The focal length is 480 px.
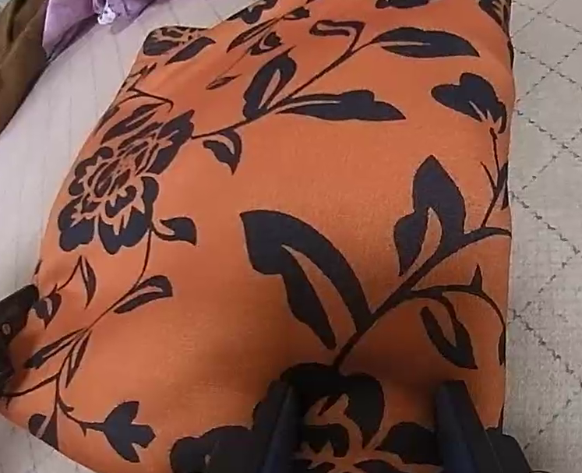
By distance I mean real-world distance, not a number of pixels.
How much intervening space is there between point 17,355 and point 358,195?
164 millimetres

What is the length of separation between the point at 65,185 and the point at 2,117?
43.4 cm

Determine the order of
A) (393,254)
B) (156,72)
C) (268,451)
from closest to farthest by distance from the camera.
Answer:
(268,451) < (393,254) < (156,72)

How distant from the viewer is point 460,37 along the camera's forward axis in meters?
0.151

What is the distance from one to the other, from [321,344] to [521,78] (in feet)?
0.559

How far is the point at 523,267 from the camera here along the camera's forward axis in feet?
0.520

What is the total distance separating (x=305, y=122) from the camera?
0.148 metres

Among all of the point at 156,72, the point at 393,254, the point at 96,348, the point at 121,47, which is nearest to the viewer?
the point at 393,254

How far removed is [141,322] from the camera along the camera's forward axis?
0.470 feet

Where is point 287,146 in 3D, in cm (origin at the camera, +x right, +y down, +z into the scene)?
(-0.2, -2.8, 14.5)

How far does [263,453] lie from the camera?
86 millimetres

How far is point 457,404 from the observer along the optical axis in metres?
0.097

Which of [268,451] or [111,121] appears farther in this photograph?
[111,121]

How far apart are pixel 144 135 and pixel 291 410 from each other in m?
0.146

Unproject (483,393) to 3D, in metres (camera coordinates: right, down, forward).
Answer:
(0.048, 0.040, 0.109)

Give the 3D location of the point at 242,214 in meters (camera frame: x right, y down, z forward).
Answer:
(-0.014, -0.006, 0.140)

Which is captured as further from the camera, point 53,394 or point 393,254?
point 53,394

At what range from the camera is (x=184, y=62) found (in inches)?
8.86

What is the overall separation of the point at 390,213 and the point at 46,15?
564mm

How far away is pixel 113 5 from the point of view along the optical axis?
439mm

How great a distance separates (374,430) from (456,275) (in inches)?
1.73

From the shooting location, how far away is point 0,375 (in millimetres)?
162

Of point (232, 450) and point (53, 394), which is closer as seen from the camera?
point (232, 450)
